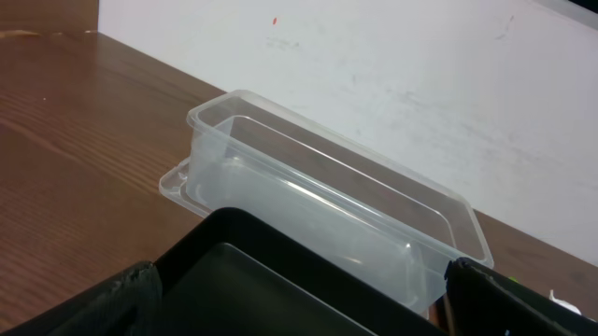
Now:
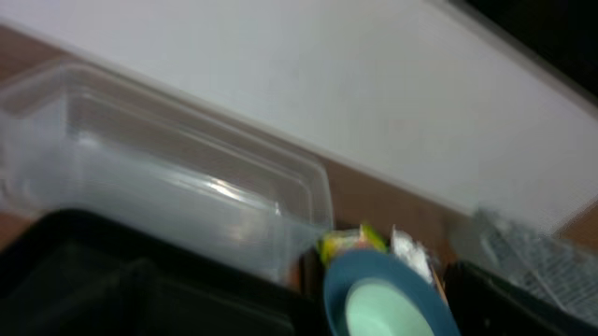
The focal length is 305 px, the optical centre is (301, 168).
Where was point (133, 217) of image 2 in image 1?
[278, 226]
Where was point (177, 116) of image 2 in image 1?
[319, 138]
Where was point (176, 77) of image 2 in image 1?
[306, 112]
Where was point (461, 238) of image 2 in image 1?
out of view
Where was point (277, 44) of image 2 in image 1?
[407, 79]
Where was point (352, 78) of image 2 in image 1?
[487, 113]
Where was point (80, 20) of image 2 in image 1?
[238, 64]
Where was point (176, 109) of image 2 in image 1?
[318, 132]
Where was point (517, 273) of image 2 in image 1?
out of view
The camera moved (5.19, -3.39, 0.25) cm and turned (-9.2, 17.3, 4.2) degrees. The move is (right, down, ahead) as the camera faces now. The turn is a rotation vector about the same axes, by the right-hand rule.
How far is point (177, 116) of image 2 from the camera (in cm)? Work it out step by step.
In image 1: (319, 138)
Lens distortion: small
With the camera's turn undone = (319, 138) rotated by (9.2, -17.3, -4.2) degrees = (220, 87)
Disparity in x = 220 - 177 = 43 px
Pixels from centre = 220 - 301 = -81 px
Depth = (focal length * move right - pixels from centre * move ahead) / disparity = (305 * 5.19 - (-81) * 0.25) / 43 = (1582.95 - (-20.25)) / 43 = 1603.2 / 43 = 37.3 cm
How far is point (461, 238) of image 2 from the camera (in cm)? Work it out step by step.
In image 1: out of view, so can't triangulate
Depth by eye: about 63.1 cm
